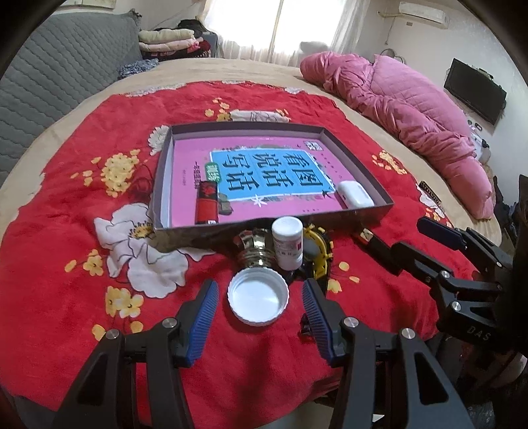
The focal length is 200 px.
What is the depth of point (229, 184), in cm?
25.5
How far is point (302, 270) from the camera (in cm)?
19.6
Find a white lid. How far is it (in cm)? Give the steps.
Position in the image: (257, 292)
Edge pixels: (227, 296), (288, 296)
Apparent size = 288 - 227 = 61 px
Real size ≈ 5.1 cm
Depth = focal length * real size / apparent size = 200 * 5.1 / 61 = 16.7 cm
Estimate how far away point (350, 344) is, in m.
0.07
